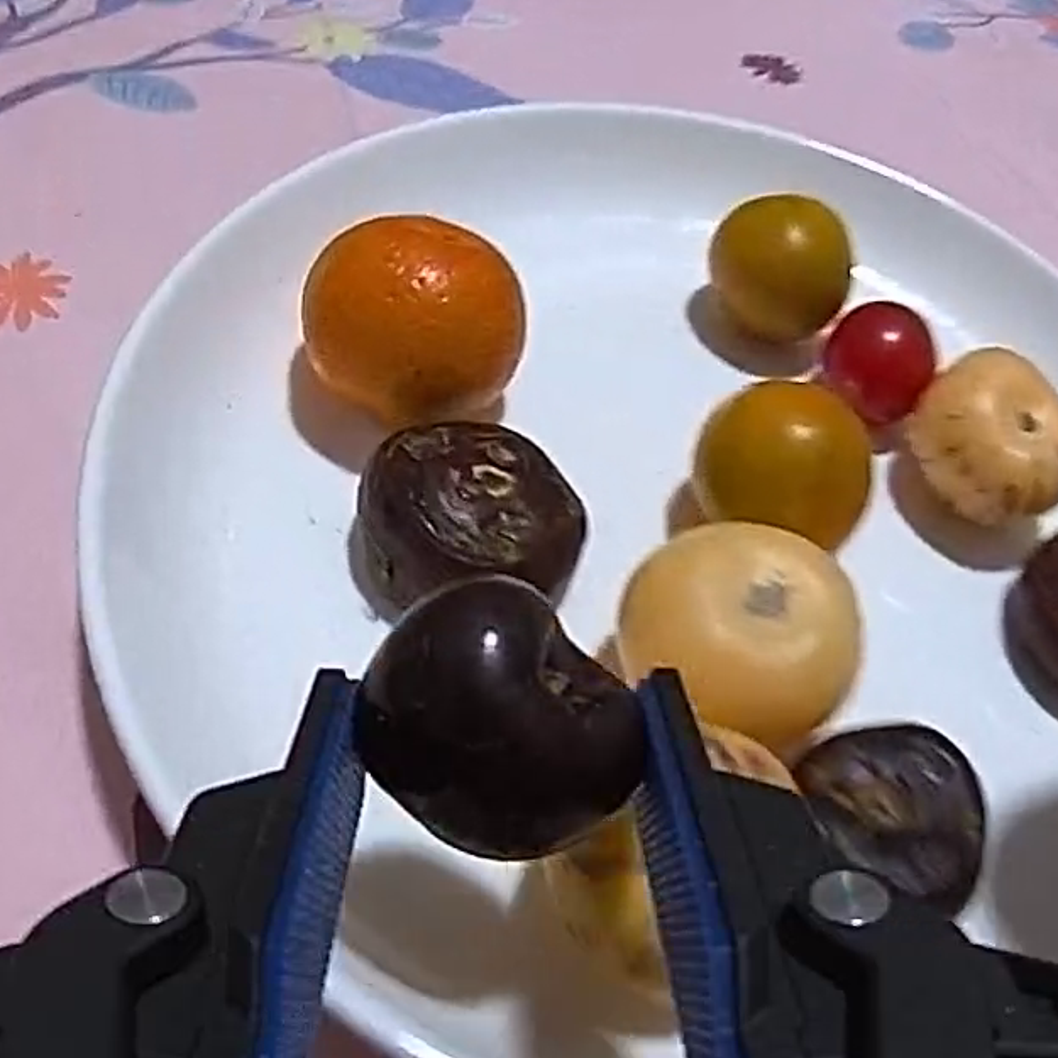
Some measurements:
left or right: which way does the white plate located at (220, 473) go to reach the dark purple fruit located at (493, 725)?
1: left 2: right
2
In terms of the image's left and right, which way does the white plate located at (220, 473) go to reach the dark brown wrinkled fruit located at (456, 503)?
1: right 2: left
1
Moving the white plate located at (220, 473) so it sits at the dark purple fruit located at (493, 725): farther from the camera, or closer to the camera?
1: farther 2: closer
2
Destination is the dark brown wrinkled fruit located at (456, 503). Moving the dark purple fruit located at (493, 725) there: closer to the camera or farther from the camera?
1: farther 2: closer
1
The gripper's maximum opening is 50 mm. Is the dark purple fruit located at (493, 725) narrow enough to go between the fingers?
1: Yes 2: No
1
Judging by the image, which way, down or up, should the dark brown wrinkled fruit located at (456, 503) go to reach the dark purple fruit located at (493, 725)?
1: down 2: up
1
